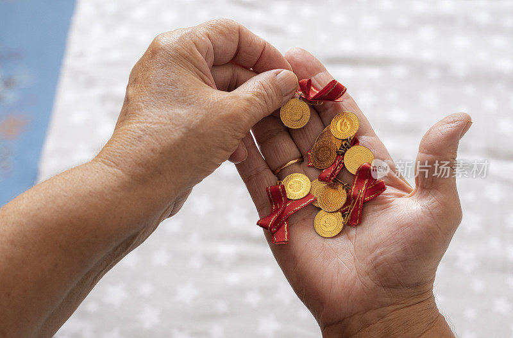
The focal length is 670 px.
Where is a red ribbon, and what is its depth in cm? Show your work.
Pixel: (361, 193)
Edge pixels: (348, 224), (371, 166)
Apparent size = √((371 - 348)² + (224 - 166)²) = 62 px
Physical size ≈ 3.7 cm
Distance from the camera = focal length × physical size / apparent size = 670 × 3.7 / 62 = 40.0 cm
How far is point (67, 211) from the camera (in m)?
0.34
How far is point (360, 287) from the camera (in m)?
0.38
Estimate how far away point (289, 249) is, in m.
0.40
